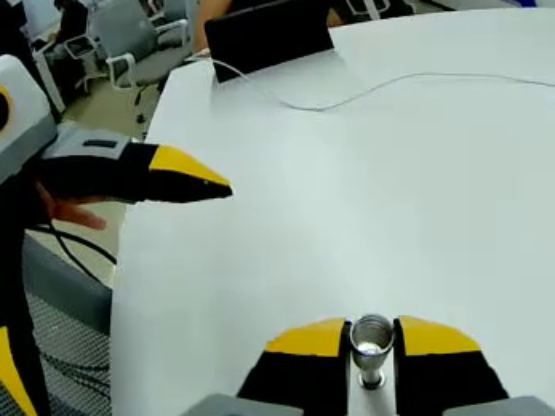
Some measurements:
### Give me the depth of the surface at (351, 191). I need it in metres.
0.312m from the camera.

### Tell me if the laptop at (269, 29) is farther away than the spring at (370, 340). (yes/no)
yes

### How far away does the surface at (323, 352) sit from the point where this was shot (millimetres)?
Somewhere near 85mm.

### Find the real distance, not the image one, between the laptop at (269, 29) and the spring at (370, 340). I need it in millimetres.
531mm

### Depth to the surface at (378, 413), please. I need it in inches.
About 6.9in from the camera.

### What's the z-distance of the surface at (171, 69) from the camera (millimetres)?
That's 1865mm.

